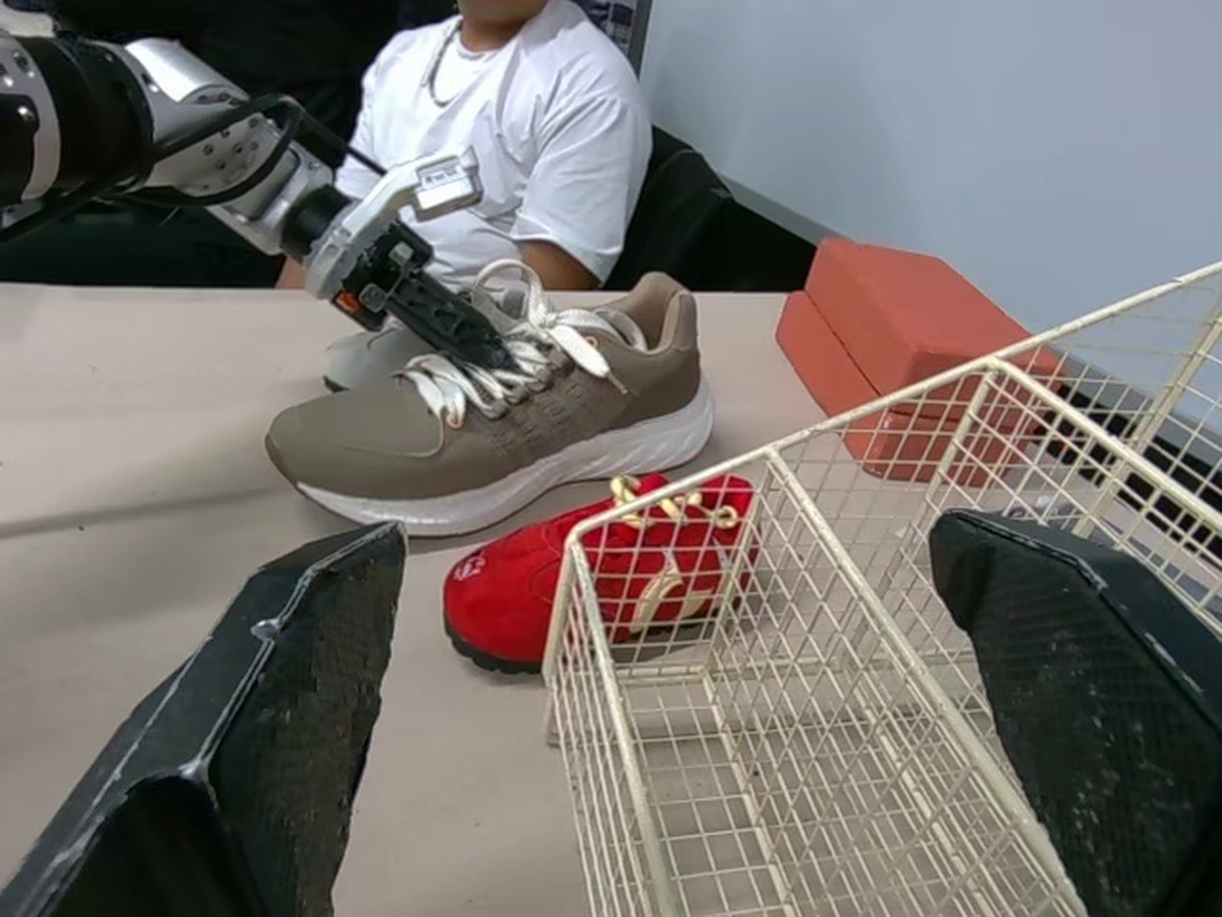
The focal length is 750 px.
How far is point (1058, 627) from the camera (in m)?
0.075
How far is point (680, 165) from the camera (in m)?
0.899
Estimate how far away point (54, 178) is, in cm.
28.1
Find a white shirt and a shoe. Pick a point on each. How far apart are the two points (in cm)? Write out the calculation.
White shirt: at (548, 106), depth ~ 83.7 cm
Shoe: at (443, 447), depth ~ 34.8 cm
Gap across the image ~ 39.8 cm
Depth gap = 83.7 - 34.8 = 48.9 cm
Straight-line distance = sqrt(gap across the image**2 + depth gap**2) = sqrt(39.8**2 + 48.9**2) = 63.0 cm
